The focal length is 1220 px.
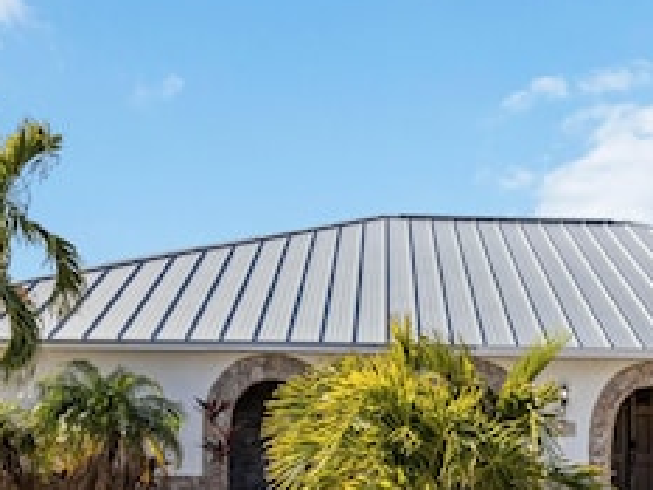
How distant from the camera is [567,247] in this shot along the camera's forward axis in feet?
71.7

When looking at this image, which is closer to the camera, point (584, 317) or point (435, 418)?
point (435, 418)

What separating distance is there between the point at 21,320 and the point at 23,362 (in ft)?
1.53

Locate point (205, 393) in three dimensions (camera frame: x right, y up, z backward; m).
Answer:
(-1.60, -2.04, -17.02)

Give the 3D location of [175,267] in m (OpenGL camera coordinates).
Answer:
(-2.37, -0.38, -20.23)

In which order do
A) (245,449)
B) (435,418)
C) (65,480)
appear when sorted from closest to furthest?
(435,418) → (65,480) → (245,449)

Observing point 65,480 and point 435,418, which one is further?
point 65,480

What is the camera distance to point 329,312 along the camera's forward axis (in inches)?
701

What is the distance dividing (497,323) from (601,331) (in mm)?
1486

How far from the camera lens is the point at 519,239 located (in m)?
22.3

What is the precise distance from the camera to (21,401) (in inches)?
649

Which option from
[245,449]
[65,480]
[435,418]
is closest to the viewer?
[435,418]

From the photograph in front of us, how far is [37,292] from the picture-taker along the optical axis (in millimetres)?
18695

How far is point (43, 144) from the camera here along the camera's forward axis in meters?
14.0

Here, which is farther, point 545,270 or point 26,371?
point 545,270

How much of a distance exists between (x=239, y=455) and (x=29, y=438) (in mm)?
3832

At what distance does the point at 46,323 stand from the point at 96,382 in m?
2.00

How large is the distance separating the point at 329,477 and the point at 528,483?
4.46ft

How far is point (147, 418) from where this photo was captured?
15609mm

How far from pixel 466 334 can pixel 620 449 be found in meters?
3.96

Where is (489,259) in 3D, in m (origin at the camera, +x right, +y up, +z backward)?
(2.79, -0.24, -20.81)

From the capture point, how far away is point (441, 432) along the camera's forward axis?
8.21 meters

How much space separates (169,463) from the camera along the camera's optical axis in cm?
1639
